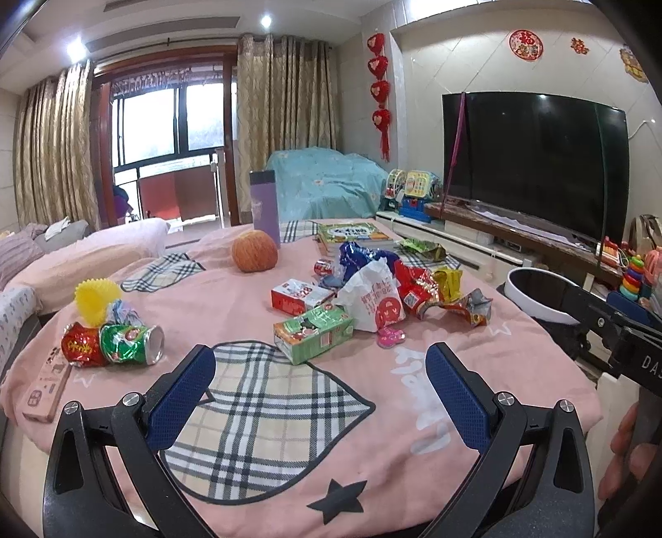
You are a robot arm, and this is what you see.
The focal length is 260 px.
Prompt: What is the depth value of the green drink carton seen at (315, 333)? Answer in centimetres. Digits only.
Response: 27.3

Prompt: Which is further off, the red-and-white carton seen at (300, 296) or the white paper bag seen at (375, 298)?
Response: red-and-white carton

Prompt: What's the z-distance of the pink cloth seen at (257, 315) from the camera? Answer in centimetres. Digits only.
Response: 35.9

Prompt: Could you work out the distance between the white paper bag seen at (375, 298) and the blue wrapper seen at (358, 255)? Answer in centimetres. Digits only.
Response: 6.1

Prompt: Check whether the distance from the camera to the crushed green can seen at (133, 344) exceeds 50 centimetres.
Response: No.

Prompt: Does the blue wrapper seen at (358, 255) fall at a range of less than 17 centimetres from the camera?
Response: No.

